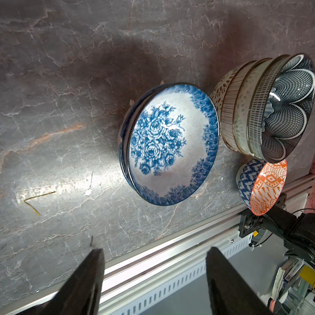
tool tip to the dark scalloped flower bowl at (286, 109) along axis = 18 cm
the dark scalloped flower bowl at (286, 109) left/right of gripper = Right
